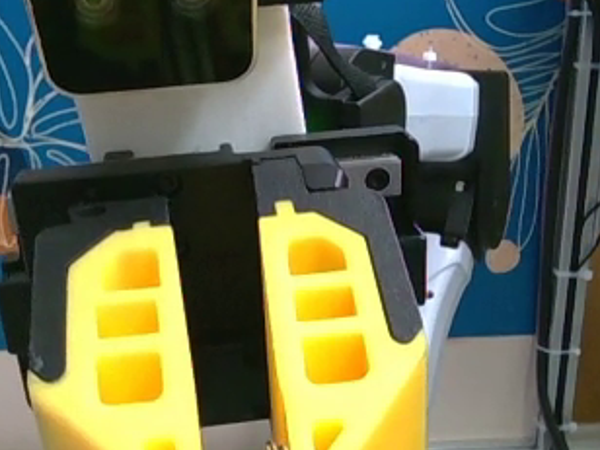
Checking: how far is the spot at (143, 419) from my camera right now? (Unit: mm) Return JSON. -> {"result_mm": 115}
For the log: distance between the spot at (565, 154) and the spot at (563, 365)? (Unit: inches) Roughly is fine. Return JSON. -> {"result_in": 9}
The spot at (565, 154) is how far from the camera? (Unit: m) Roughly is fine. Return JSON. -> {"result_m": 0.74}
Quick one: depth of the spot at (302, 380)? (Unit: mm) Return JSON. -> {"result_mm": 120}
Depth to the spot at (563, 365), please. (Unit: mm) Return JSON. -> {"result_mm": 797}
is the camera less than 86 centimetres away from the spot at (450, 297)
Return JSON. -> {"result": true}
